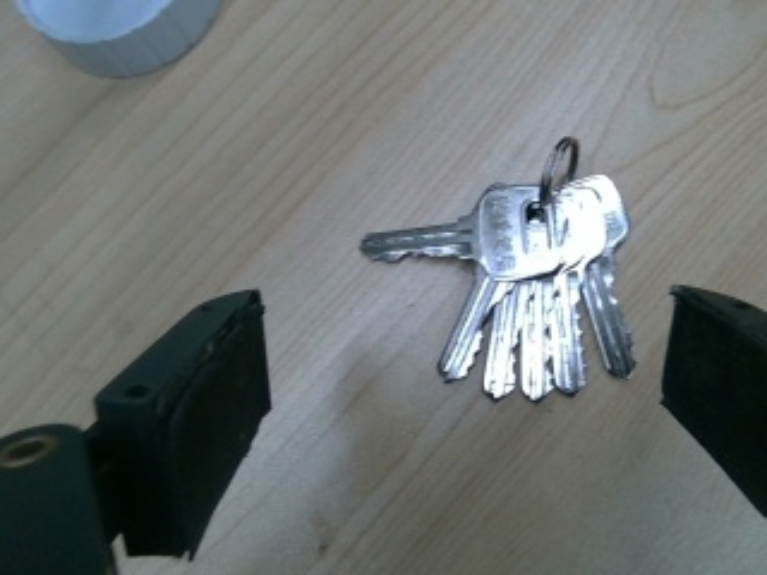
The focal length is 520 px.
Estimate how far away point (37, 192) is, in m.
0.16
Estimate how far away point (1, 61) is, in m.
0.17
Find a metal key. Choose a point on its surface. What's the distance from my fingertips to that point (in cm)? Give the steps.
Where the fingertips would meet: at (456, 322), depth ~ 11.4 cm
Metal key: at (612, 329), depth ~ 12.9 cm
Forward = object depth - fingertip depth = 12.9 - 11.4 = 1.5 cm
Right of the fingertips ~ 4.0 cm
Down from the fingertips ~ 0.3 cm
Total distance = sqrt(forward**2 + right**2 + down**2) = sqrt(1.5**2 + 4.0**2 + 0.3**2) = 4.3 cm
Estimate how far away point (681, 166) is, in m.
0.14
